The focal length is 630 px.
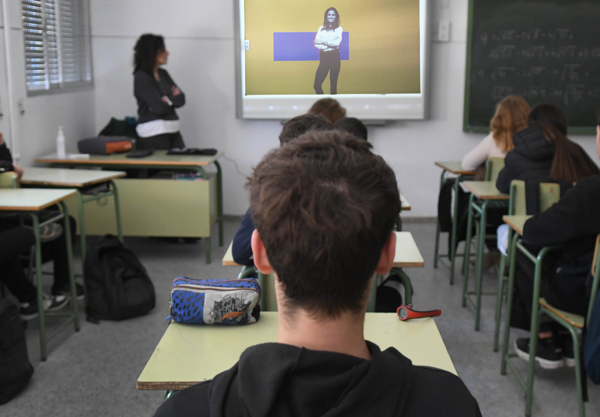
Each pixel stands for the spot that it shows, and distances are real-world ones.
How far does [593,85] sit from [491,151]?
2041 mm

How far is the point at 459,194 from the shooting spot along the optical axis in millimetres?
4171

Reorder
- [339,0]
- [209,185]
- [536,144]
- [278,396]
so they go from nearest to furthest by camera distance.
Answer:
[278,396]
[536,144]
[209,185]
[339,0]

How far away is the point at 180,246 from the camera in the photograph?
16.3ft

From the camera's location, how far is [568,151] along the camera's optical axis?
3042 mm

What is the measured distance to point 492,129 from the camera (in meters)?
4.01

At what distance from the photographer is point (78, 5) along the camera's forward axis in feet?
17.3

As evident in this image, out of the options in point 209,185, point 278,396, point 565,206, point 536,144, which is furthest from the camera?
point 209,185

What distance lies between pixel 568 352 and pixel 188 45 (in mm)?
4113

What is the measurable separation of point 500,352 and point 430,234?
2.30 m

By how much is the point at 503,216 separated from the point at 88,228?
283 cm

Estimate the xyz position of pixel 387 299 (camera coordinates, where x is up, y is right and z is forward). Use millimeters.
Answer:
(-359, 348, 2492)

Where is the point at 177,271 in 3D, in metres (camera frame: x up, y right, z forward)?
(-0.43, -0.82, 4.31)

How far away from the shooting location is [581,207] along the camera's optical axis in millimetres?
2161

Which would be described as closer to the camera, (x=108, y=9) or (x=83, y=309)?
(x=83, y=309)

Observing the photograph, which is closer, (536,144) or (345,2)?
(536,144)

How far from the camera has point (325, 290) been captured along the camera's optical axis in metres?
0.72

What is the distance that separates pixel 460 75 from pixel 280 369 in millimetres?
5168

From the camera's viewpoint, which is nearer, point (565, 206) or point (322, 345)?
point (322, 345)

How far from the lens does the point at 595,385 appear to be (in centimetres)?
275

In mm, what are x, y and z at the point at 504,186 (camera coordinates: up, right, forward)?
(118, 1099, 3364)

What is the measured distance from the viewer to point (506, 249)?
295cm

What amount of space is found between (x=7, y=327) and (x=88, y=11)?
11.8 ft
